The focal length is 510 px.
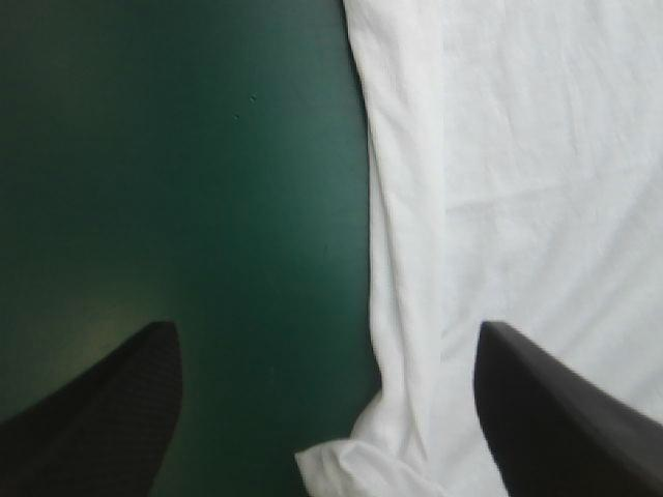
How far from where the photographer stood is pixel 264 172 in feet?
0.904

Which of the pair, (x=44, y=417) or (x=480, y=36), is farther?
(x=480, y=36)

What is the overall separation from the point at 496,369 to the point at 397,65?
0.694ft

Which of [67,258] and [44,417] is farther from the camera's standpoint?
[67,258]

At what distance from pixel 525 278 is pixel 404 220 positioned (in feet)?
0.224

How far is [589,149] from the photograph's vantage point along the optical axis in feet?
0.895

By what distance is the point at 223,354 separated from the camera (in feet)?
0.863

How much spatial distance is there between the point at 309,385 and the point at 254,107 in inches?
5.93

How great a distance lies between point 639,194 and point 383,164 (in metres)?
0.133

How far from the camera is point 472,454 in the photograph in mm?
253

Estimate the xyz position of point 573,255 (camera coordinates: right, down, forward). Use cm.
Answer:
(12.6, 1.7, 26.6)

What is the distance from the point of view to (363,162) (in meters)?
0.276

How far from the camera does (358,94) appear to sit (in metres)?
0.281

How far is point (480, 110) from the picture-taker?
0.913 feet

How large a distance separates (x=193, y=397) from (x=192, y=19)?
0.203 m

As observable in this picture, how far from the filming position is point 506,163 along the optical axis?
27.3 cm

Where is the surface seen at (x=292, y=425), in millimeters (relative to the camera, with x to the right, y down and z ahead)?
(-17, 102, 259)

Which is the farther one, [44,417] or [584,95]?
[584,95]

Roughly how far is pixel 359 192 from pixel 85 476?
0.211 m

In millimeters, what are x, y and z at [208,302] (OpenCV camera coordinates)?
(-62, 42, 267)

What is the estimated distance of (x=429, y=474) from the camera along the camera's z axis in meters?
0.250
